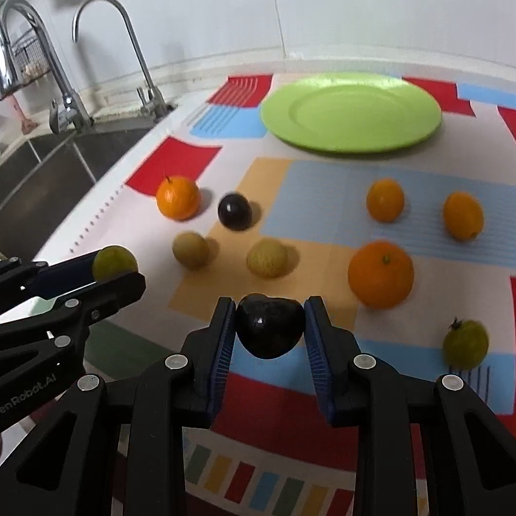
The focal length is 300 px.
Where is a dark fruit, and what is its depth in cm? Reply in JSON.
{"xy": [268, 326], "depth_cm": 10.5}
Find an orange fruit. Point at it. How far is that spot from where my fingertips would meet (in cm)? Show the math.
Where the fingertips would meet: pixel (271, 307), depth: about 12.9 cm
Orange fruit: pixel (379, 268), depth: about 15.7 cm
Forward = object depth - fingertip depth = 15.7 - 12.9 = 2.8 cm
Right of the fingertips: about 6.0 cm
Down from the fingertips: about -1.2 cm
Straight-line distance = sqrt(forward^2 + right^2 + down^2) = sqrt(2.8^2 + 6.0^2 + (-1.2)^2) = 6.7 cm
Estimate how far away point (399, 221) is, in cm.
21.6
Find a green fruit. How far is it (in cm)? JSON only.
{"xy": [465, 345], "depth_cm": 12.3}
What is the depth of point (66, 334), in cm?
8.9
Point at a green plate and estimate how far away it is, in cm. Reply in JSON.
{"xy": [357, 113], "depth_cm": 33.4}
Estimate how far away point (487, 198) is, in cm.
21.3
